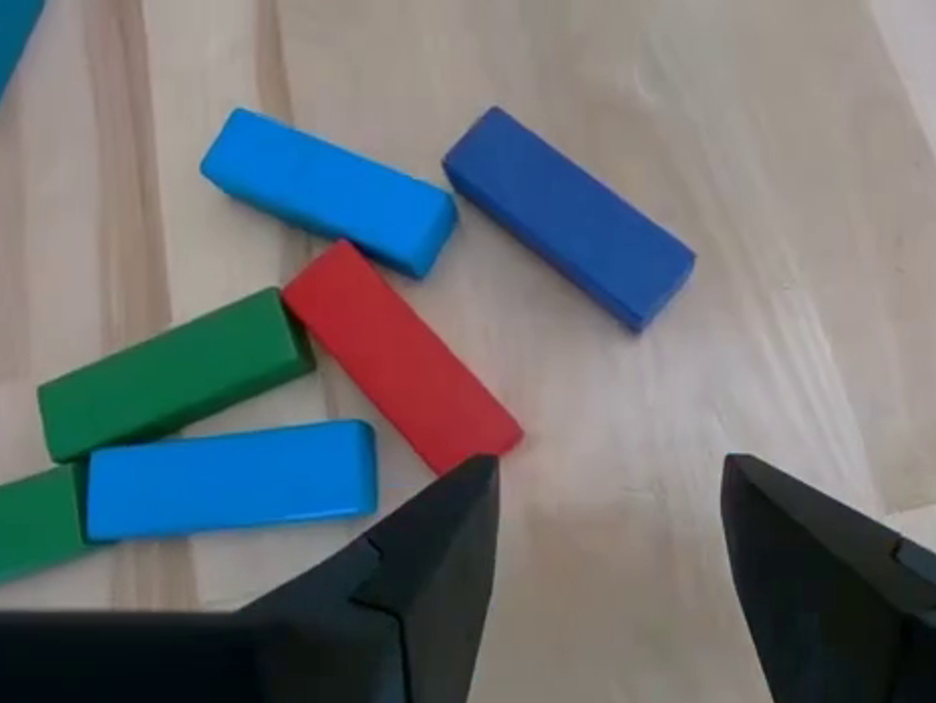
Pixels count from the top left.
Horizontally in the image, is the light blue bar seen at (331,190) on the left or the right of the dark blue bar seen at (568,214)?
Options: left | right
left
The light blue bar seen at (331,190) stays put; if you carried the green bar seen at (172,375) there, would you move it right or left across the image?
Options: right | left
right
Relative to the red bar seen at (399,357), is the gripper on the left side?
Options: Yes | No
No
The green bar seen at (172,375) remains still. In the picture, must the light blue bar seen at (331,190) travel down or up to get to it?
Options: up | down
down
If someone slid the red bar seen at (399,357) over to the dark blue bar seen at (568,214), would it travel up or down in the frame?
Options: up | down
up
